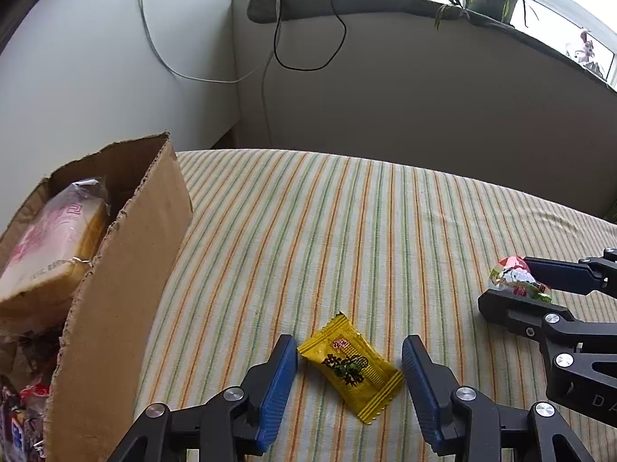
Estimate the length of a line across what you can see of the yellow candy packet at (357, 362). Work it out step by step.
Real size ≈ 2.3 cm
Edge pixels: (333, 386), (372, 348)
Size in pixels = √((372 − 333)² + (386 − 348)²) = 54 px
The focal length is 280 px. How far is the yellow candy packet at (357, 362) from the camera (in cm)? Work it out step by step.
Distance = focal length × real size ÷ size in pixels = 280 × 2.3 ÷ 54 = 11.9 cm
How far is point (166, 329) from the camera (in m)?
0.120
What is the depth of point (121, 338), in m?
0.086
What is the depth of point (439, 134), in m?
0.528
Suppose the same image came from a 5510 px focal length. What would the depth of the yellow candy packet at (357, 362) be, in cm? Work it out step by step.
Distance = focal length × real size ÷ size in pixels = 5510 × 2.3 ÷ 54 = 234.7 cm
